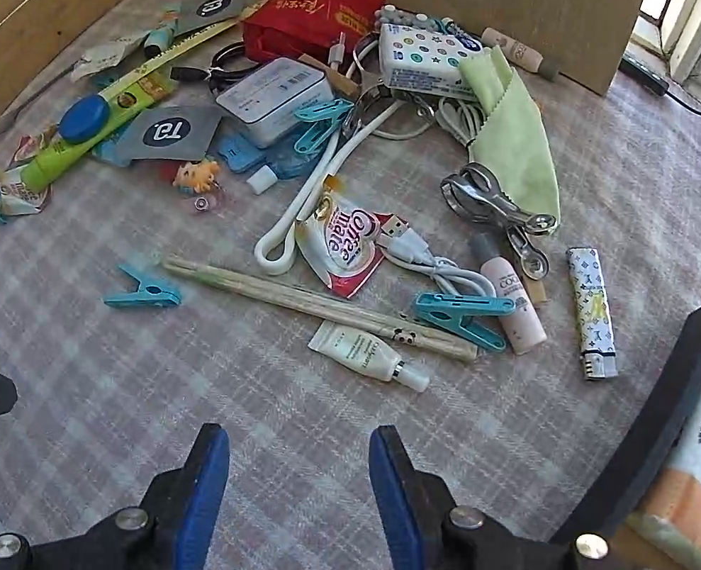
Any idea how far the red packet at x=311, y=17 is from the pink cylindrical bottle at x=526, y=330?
roughly 0.277 m
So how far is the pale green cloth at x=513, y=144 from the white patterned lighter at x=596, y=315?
roughly 0.116 m
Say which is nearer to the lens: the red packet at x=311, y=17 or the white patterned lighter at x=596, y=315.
the white patterned lighter
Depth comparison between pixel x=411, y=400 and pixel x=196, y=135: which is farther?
pixel x=196, y=135
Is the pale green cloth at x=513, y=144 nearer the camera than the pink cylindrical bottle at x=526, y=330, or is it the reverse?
the pink cylindrical bottle
